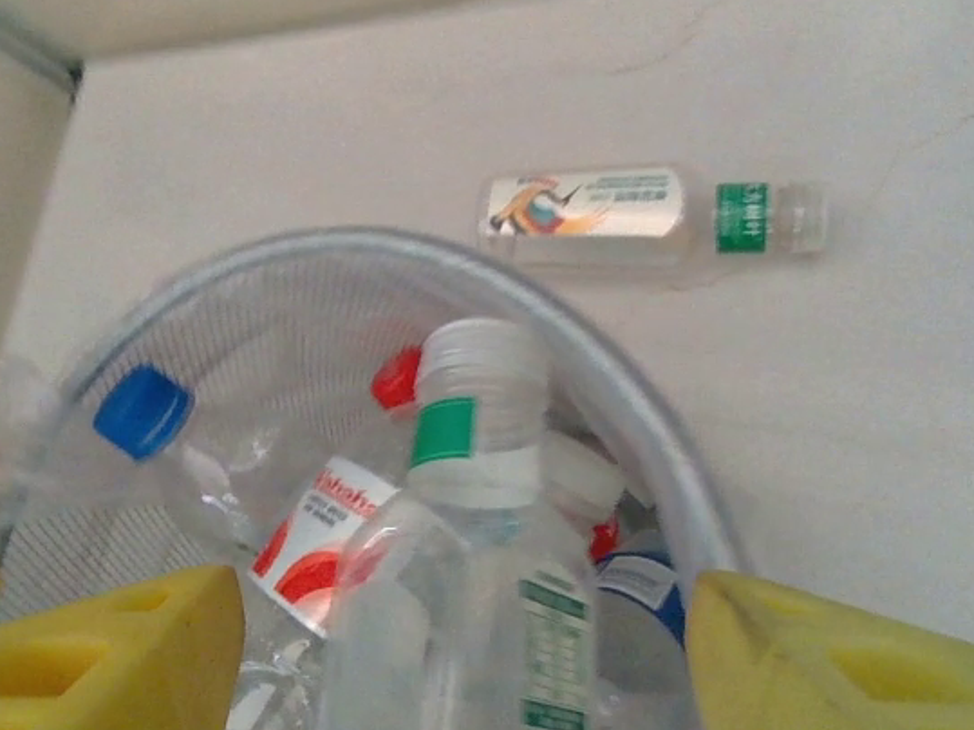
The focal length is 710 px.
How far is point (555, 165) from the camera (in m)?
0.513
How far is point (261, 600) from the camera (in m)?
0.223
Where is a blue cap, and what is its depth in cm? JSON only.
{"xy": [145, 411], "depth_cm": 24.7}
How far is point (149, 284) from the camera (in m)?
0.653
